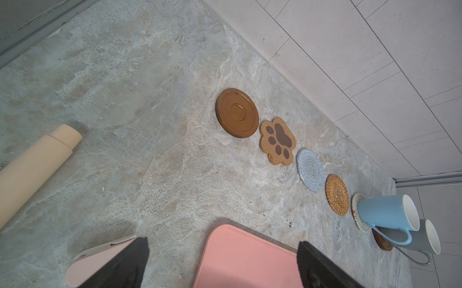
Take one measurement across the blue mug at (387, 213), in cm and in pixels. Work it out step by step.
True size ≈ 11.9 cm
Edge pixels: (386, 196), (390, 242)
Apparent size = sqrt((390 - 386)^2 + (242 - 196)^2) = 46 px
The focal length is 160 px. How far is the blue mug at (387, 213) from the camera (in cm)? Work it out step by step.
Depth = focal length * true size / apparent size = 160 * 11.9 / 46 = 41.4 cm
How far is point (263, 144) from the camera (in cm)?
37.3
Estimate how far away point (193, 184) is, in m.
0.274
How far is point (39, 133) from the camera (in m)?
0.200
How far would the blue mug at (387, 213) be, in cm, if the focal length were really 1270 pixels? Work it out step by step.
Depth = focal length * true size / apparent size = 1270 * 11.9 / 46 = 328.5 cm
